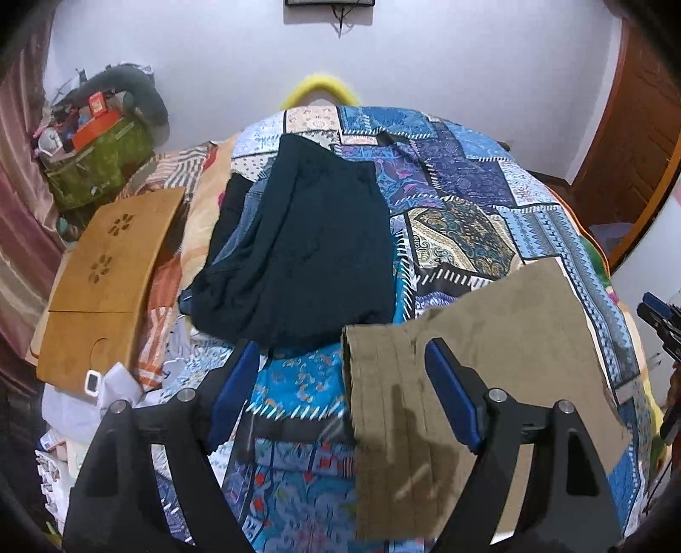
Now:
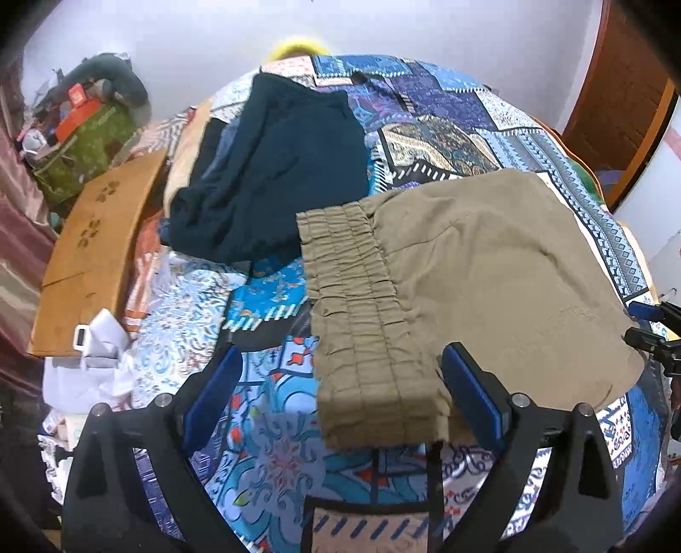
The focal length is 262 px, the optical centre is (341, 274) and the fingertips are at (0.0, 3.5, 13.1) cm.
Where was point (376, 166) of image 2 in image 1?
[401, 264]
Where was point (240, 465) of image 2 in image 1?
[265, 531]
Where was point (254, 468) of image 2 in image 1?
[280, 537]
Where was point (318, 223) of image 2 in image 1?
[366, 342]
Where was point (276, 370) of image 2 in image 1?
[306, 472]
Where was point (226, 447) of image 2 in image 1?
[249, 512]
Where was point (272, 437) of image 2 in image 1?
[299, 518]
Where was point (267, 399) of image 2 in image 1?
[297, 490]
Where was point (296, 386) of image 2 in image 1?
[325, 486]
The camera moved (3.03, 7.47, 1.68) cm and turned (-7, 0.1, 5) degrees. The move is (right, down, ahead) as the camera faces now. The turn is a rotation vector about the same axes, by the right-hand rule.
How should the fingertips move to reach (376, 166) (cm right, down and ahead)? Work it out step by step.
Match in image 1: (401, 264)
Lens distortion: too large to triangulate
Depth by eye ≈ 30.5 cm
Right of the camera ≈ 4.3 cm
Down from the camera ≈ -13.5 cm
Offset = (right, down, depth) − fingertips = (4.3, -13.5, 30.5) − (0.0, 3.5, 13.1) = (4.3, -17.0, 17.4) cm
Between the fingers? no
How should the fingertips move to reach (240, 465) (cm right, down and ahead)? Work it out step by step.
Match in image 1: (265, 531)
Lens distortion: too large to triangulate
Depth by eye ≈ 16.1 cm
Right of the camera ≈ -8.4 cm
Down from the camera ≈ 15.8 cm
Offset = (right, down, depth) − fingertips = (-8.4, 15.8, 16.1) − (0.0, 3.5, 13.1) = (-8.4, 12.3, 3.0) cm
Between the fingers? no
